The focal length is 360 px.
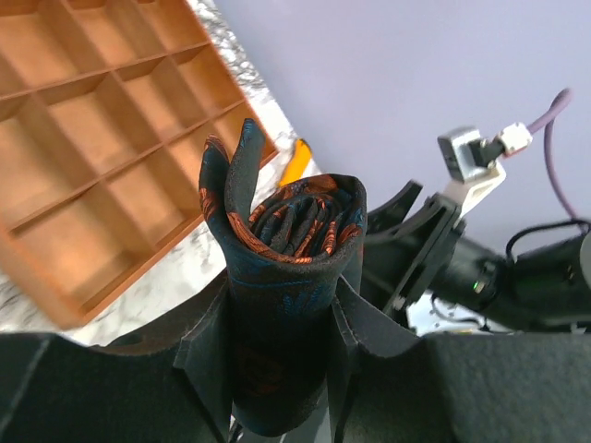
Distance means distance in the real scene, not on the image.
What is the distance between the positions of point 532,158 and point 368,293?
45.7cm

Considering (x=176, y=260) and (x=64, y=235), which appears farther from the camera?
(x=176, y=260)

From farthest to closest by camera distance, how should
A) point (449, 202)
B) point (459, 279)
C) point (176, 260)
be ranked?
point (176, 260) > point (459, 279) > point (449, 202)

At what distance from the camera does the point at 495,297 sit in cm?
29.1

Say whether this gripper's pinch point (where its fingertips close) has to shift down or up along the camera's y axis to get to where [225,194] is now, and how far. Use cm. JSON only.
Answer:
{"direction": "up", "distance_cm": 2.8}

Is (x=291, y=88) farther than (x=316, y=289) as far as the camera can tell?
Yes

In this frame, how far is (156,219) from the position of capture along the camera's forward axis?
39.8cm

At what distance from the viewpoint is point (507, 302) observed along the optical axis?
0.946 ft

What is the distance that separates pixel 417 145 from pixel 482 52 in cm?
16.8

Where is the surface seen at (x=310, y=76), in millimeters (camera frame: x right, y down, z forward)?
(21, -257, 619)

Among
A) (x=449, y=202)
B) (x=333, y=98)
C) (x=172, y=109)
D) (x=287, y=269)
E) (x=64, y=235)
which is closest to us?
(x=287, y=269)

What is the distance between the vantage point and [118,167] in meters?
0.33

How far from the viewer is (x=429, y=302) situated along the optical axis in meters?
0.47

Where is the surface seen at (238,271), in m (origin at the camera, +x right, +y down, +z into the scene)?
(-0.016, 0.012, 0.098)

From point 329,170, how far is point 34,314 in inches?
21.29

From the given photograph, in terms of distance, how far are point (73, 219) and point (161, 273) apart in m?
0.10

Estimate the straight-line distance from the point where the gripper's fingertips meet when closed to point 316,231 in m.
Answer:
0.04

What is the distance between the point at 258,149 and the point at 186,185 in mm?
273

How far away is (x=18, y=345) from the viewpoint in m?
0.03

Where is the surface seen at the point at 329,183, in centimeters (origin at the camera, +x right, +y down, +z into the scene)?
(1.1, -1.6, 13.5)

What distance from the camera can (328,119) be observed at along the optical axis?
0.66 m

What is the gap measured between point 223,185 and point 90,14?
0.41 m

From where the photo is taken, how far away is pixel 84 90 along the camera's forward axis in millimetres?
358

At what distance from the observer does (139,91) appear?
423 millimetres

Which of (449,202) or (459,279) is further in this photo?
(459,279)

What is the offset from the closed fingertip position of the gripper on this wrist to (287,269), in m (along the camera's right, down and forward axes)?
(0.004, -0.008, -0.060)

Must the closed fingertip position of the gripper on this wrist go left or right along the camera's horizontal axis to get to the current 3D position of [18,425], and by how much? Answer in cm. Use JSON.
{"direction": "left", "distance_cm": 1.6}
